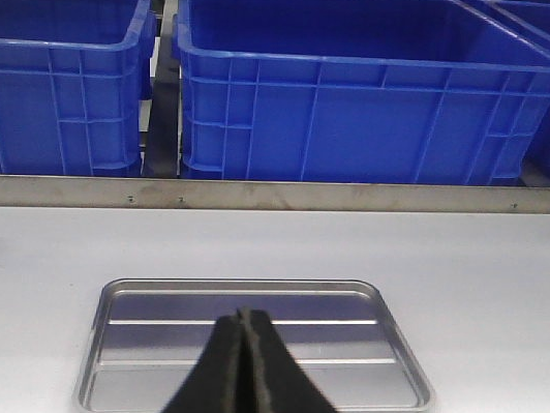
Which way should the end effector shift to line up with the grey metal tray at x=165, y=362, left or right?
left
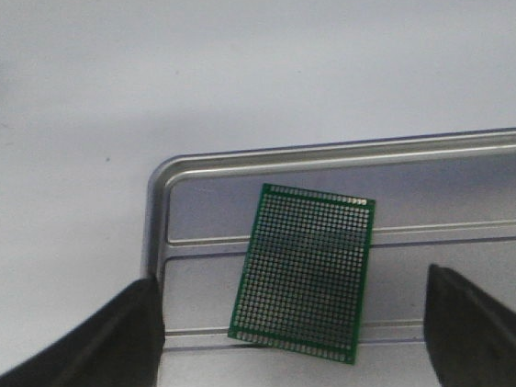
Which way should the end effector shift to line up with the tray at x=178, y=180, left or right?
left
